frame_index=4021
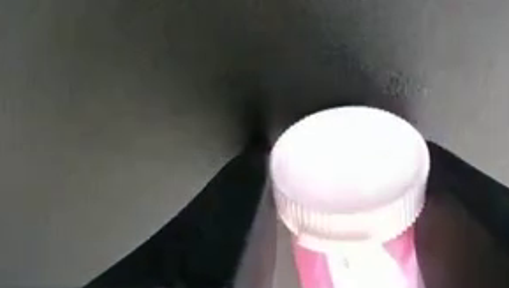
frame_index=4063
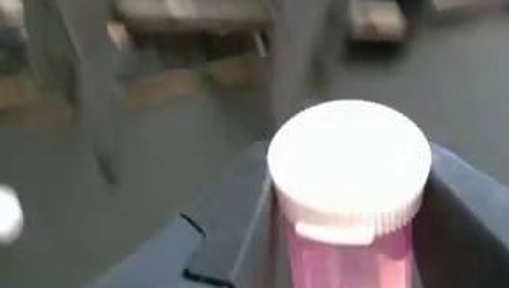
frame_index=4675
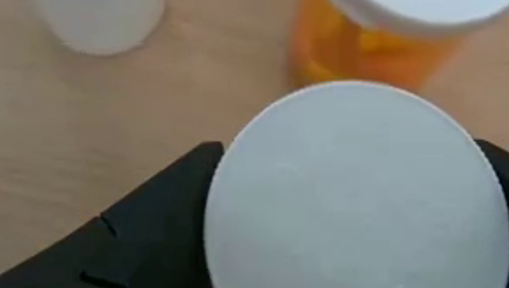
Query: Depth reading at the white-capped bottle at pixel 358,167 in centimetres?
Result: 8.6 centimetres
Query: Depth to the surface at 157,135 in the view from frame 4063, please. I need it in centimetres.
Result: 59.7 centimetres
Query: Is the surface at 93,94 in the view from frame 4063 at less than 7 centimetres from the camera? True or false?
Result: false
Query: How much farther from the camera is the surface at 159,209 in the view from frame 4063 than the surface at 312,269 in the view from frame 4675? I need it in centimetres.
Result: 45.1 centimetres
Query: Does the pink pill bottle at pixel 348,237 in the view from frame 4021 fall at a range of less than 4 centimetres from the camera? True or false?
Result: false
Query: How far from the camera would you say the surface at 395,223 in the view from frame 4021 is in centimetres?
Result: 8.6 centimetres
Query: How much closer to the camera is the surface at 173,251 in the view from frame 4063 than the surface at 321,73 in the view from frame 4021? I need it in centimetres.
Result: 3.0 centimetres
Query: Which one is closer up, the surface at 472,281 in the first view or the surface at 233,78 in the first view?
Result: the surface at 472,281 in the first view
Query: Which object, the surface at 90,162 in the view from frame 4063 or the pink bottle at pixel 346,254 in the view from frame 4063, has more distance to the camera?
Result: the surface at 90,162 in the view from frame 4063
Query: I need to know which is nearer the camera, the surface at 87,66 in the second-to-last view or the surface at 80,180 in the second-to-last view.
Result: the surface at 87,66 in the second-to-last view
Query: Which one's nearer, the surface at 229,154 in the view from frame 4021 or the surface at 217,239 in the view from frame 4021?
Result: the surface at 217,239 in the view from frame 4021
